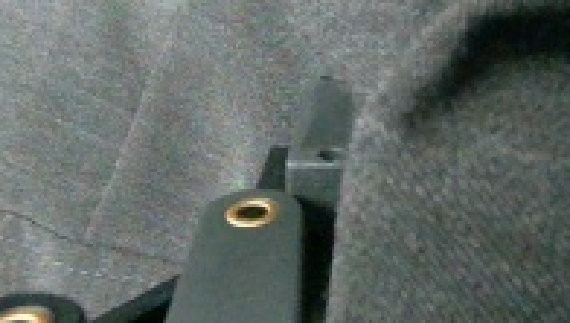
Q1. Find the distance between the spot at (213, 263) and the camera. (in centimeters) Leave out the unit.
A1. 7.3

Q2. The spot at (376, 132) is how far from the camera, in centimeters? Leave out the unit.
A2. 6.5

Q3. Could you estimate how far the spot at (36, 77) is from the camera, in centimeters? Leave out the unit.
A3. 13.5

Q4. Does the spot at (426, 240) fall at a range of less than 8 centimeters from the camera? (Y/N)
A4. Y

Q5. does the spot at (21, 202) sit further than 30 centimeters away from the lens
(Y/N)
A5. N

